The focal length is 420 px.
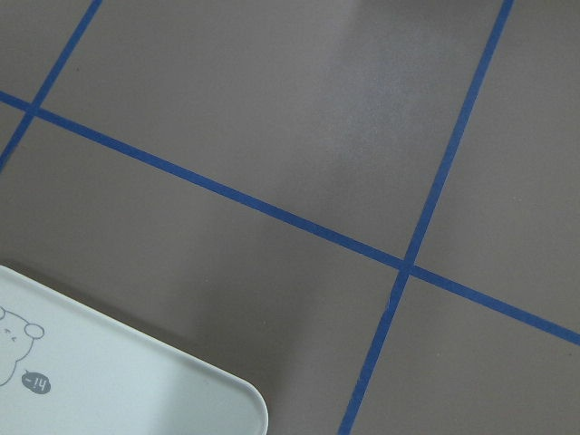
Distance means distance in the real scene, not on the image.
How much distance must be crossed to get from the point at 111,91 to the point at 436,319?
1.281ft

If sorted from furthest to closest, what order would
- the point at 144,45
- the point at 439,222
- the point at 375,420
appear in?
the point at 144,45
the point at 439,222
the point at 375,420

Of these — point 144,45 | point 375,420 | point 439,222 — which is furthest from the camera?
point 144,45

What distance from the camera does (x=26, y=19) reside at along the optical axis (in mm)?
443

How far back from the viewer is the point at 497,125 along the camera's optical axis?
0.418 meters

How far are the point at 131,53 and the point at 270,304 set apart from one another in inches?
11.62

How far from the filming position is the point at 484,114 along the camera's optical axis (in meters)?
0.420

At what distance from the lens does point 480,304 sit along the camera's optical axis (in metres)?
0.386

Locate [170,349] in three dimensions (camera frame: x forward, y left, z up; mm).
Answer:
(374, 107, -119)

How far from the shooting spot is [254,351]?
1.246ft

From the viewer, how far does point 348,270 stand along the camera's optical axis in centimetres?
39.3

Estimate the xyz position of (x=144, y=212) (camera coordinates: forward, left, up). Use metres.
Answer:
(0.404, 0.141, 0.003)

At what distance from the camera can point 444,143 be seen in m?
0.415

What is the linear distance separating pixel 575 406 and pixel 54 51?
60.9cm

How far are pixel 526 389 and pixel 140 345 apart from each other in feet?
1.143

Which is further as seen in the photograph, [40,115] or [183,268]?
[40,115]

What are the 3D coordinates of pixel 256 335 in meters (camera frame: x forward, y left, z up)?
(0.382, 0.031, -0.110)

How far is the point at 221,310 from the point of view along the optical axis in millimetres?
387

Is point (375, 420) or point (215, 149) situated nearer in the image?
point (375, 420)

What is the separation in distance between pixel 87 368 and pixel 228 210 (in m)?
0.190

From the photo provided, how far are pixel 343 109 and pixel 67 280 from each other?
314 millimetres

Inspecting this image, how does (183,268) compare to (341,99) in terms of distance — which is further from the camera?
(341,99)

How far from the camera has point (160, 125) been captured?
42.0 cm
